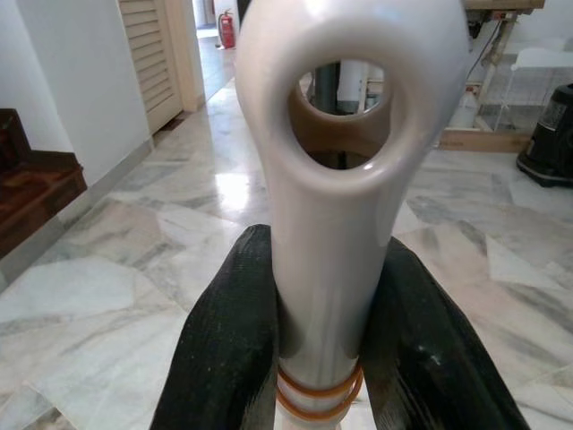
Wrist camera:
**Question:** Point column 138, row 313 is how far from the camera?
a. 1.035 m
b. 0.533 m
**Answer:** a. 1.035 m

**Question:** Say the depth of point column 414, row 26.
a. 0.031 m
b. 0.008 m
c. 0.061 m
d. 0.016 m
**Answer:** c. 0.061 m

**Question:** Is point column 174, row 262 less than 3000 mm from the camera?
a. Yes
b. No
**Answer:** a. Yes

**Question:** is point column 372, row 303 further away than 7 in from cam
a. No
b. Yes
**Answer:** a. No

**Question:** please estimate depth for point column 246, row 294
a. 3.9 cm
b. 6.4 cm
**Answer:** b. 6.4 cm

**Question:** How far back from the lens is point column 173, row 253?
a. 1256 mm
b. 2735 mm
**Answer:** a. 1256 mm

